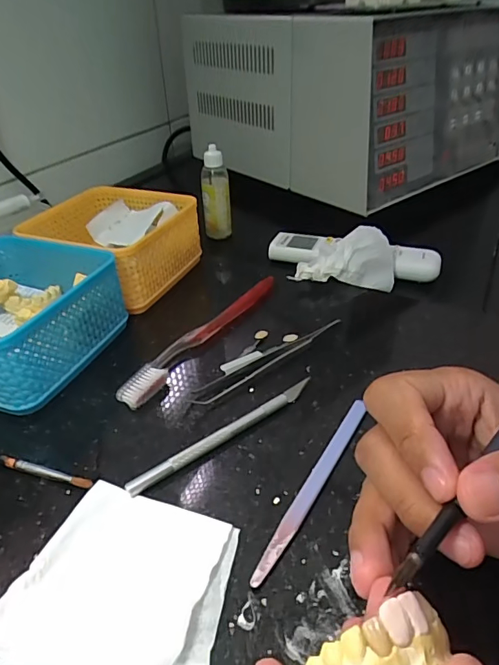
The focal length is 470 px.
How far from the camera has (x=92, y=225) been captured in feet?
1.529

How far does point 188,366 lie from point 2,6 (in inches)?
30.95

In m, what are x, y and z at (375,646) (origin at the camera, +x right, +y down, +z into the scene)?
(0.034, 0.086, 0.127)

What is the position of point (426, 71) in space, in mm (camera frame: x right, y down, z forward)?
(208, -306, 546)

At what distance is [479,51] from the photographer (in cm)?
60.1

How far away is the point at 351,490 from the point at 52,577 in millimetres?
157

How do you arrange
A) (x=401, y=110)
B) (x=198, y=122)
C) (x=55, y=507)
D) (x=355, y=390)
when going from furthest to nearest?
(x=198, y=122) → (x=401, y=110) → (x=355, y=390) → (x=55, y=507)

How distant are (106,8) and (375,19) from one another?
366 mm

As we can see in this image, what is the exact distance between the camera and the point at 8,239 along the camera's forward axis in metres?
0.395

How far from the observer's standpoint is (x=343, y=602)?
0.693ft

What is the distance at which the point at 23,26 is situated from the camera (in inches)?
30.05

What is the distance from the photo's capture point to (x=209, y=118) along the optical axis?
27.26 inches

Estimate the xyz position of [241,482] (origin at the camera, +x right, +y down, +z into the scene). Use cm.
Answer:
(-0.5, 8.6, 26.6)

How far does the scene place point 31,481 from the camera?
0.883 ft

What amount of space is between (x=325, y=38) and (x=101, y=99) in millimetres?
501

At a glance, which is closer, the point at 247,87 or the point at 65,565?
the point at 65,565

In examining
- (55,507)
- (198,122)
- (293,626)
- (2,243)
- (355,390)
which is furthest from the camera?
(198,122)

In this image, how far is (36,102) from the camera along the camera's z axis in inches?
36.67

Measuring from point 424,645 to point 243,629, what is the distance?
0.101m

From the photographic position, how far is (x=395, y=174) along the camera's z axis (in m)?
0.568

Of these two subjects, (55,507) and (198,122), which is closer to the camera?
(55,507)

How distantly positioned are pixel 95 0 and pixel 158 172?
0.256 m
